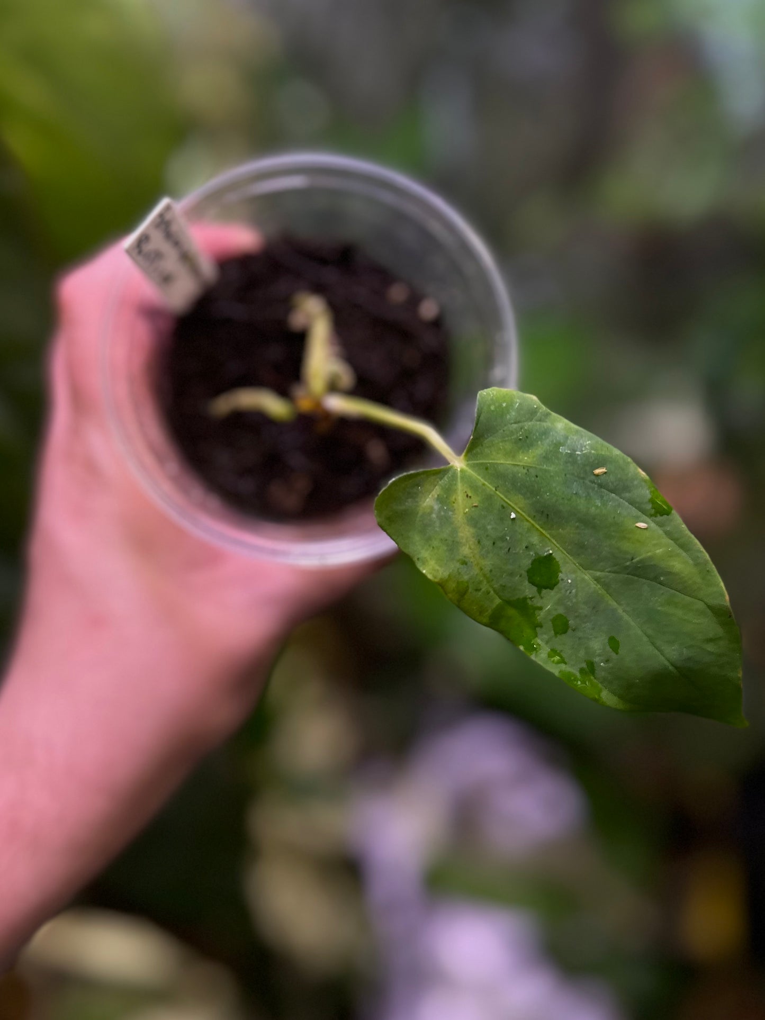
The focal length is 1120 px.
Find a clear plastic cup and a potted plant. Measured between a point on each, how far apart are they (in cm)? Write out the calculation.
Clear plastic cup: at (386, 238), depth ≈ 28.0 cm
Potted plant: at (392, 405), depth ≈ 26.1 cm
Difference across the image ≈ 4.3 cm
Depth difference = 28.0 - 26.1 = 1.9 cm
Straight-line distance = √(difference across the image² + depth difference²) = √(4.3² + 1.9²) = 4.7 cm
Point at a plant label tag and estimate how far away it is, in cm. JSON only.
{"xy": [170, 256], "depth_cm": 22.5}
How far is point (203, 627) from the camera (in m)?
0.252
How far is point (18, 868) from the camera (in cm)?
24.5
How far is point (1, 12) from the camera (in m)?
0.282
